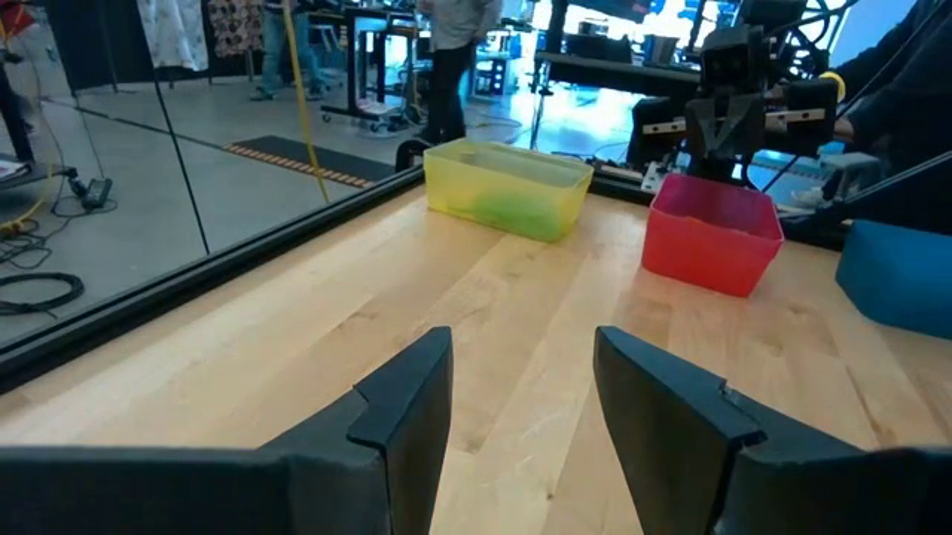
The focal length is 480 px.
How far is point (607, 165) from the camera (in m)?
0.792
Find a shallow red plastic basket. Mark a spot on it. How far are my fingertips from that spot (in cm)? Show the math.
Where the fingertips would meet: at (524, 356), depth ≈ 11.0 cm
Shallow red plastic basket: at (716, 235), depth ≈ 46.7 cm
Forward = object depth − fingertip depth = 46.7 − 11.0 = 35.7 cm
Right of the fingertips ≈ 22.0 cm
Down from the fingertips ≈ -5.5 cm
Straight-line distance = √(forward² + right² + down²) = √(35.7² + 22.0² + (-5.5)²) = 42.3 cm
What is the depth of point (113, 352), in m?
0.304
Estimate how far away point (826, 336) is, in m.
0.406
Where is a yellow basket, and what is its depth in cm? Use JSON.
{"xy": [513, 187], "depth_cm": 53.4}
